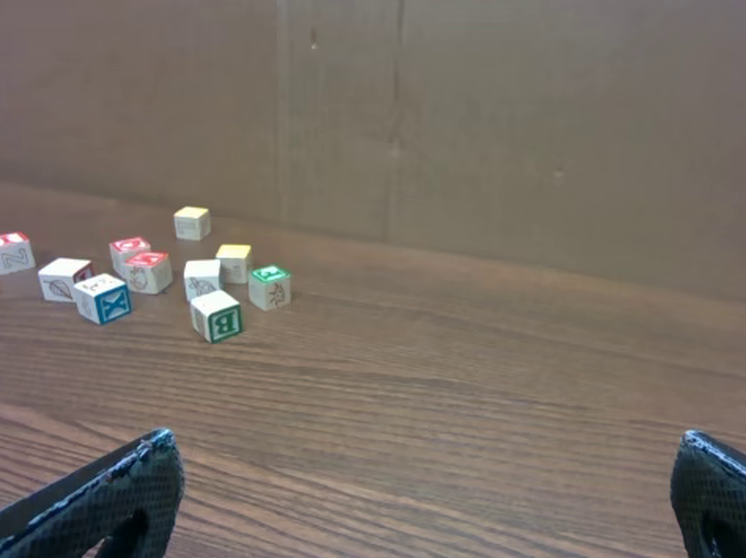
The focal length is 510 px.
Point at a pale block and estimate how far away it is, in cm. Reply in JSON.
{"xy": [66, 269], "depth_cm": 45.5}
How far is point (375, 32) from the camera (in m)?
0.556
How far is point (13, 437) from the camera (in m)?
0.318
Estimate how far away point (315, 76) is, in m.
0.589
